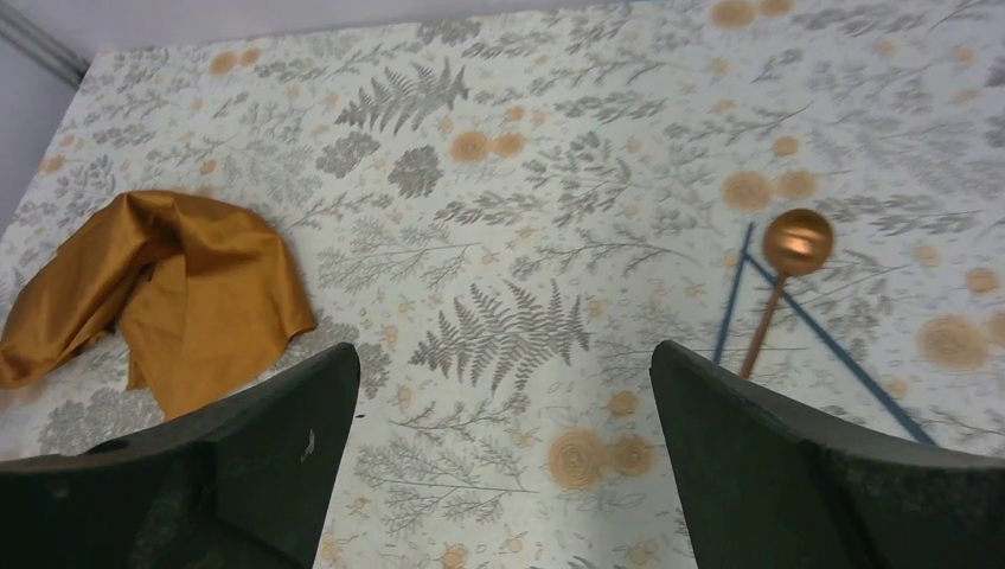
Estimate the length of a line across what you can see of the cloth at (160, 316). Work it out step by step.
True size ≈ 19.2 cm
Edge pixels: (147, 387), (183, 195)
Size in the image = √((183 - 147)² + (387 - 195)²) = 195 px
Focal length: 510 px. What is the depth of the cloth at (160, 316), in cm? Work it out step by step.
Distance = focal length × true size / size in the image = 510 × 19.2 / 195 = 50.2 cm
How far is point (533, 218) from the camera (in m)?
0.471
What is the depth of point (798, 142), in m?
0.438
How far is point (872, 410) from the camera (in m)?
0.355
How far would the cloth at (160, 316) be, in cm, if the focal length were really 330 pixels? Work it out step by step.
Distance = focal length × true size / size in the image = 330 × 19.2 / 195 = 32.5 cm
